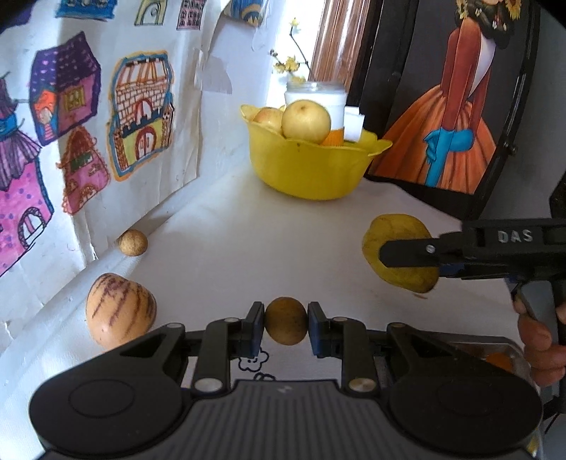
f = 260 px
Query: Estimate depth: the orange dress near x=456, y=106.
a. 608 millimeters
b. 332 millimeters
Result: a
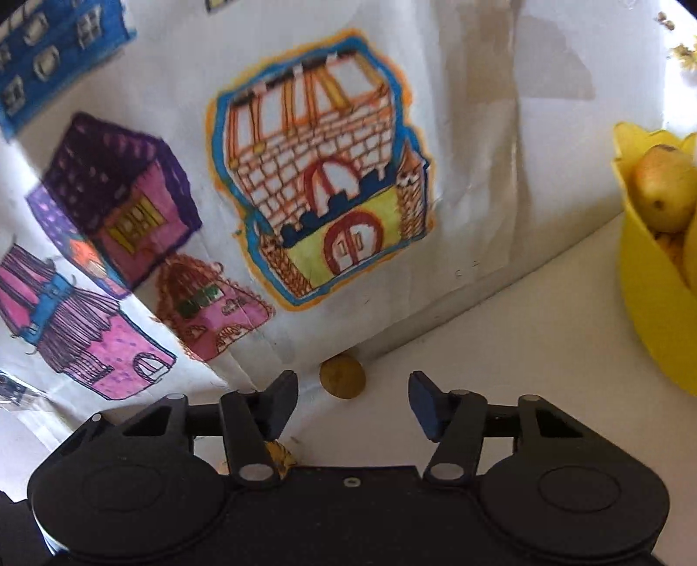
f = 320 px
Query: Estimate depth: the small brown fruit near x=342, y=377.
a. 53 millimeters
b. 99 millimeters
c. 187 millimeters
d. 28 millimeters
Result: c
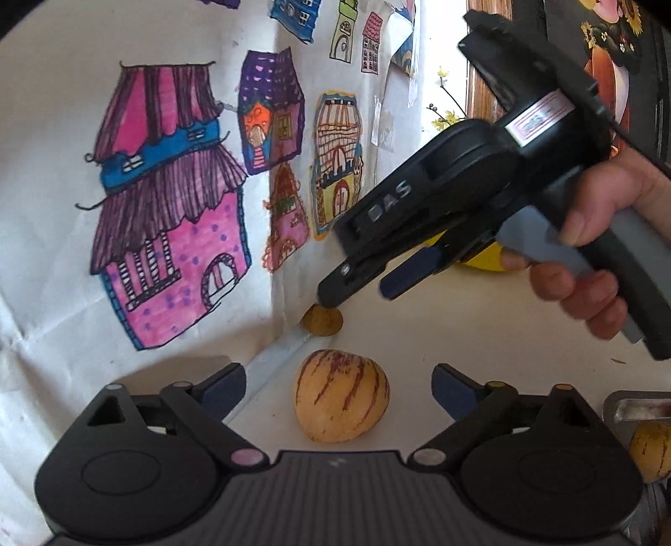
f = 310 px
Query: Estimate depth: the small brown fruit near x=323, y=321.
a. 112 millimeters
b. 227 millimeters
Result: b
